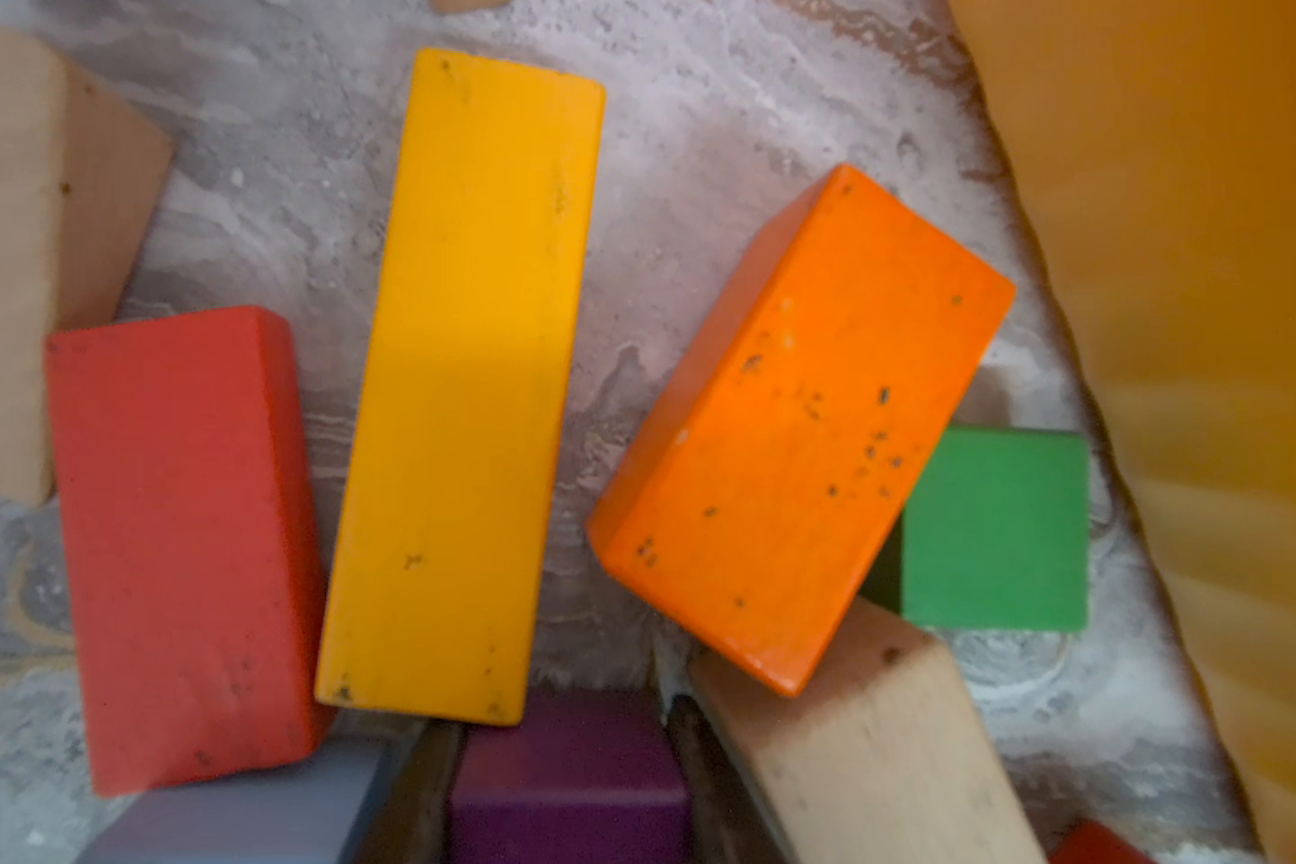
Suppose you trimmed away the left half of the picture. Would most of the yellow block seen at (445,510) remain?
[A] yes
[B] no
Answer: B
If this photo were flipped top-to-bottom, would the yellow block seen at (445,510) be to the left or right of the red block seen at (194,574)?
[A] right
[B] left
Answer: A
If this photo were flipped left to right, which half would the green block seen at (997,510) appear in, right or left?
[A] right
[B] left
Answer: B
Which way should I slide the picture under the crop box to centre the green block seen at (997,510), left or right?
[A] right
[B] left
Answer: B
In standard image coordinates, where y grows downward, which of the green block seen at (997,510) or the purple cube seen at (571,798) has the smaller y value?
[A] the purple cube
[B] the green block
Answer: B
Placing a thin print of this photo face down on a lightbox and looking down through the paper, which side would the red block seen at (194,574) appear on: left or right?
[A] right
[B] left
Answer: A
